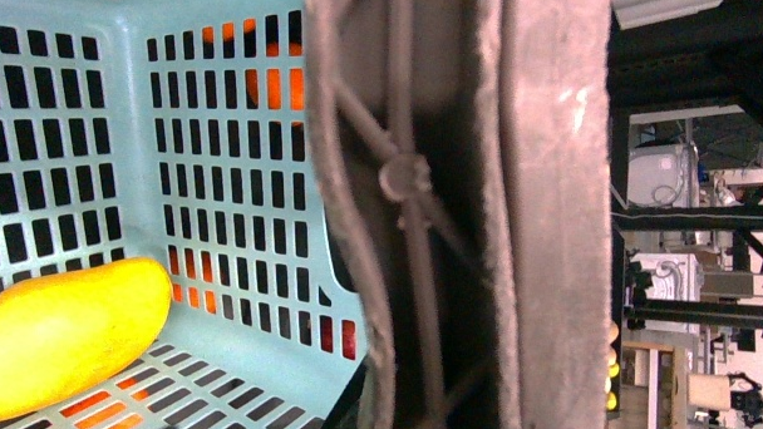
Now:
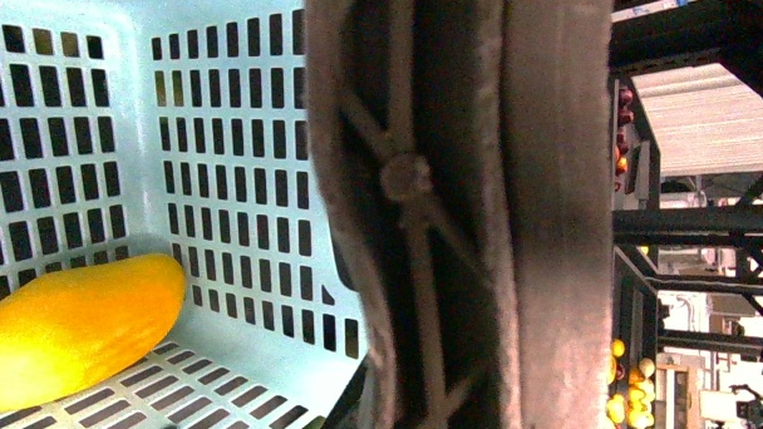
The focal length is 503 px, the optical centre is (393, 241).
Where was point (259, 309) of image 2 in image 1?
[255, 310]
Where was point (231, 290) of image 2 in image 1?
[227, 291]
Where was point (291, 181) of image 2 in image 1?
[288, 182]
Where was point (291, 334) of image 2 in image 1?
[288, 335]
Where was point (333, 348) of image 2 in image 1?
[330, 349]
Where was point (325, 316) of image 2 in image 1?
[322, 318]
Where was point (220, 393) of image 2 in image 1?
[216, 395]
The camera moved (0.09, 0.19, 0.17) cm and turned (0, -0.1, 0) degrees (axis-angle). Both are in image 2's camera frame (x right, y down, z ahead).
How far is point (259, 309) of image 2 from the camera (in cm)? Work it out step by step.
Same point in image 1: (255, 310)
Lens distortion: small
Corrected for the turn = (255, 310) rotated by (0, 0.1, 0) degrees = (256, 310)
Parallax in x = 256 − 259 = -3 px, too small to triangulate
Estimated depth ≈ 31.1 cm
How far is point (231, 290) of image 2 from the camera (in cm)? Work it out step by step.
Same point in image 1: (227, 291)
Lens distortion: small
Corrected for the turn = (227, 291) rotated by (0, 0.1, 0) degrees = (228, 291)
Parallax in x = 228 − 231 = -3 px, too small to triangulate
Estimated depth ≈ 31.5 cm
